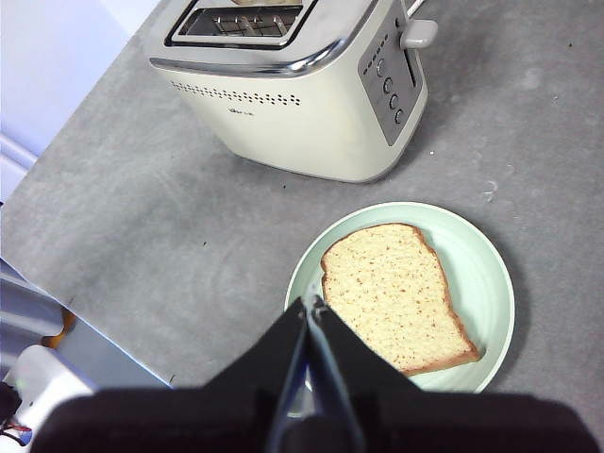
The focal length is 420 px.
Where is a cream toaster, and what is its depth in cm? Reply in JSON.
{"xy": [302, 105], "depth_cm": 36.4}
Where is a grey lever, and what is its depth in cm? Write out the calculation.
Position in the image: (417, 35)
Opposite edges: (402, 33), (436, 33)
Span in the image = 436 - 402 = 34 px
Physical span ≈ 2.9 cm
Distance from the camera = focal length * physical span / span in the image = 420 * 2.9 / 34 = 35.8 cm
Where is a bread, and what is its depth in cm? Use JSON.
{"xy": [395, 293], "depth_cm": 38.0}
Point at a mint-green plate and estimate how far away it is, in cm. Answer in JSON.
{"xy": [486, 274], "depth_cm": 36.8}
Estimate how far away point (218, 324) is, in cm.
46.3
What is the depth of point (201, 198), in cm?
57.2
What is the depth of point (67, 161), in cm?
75.6
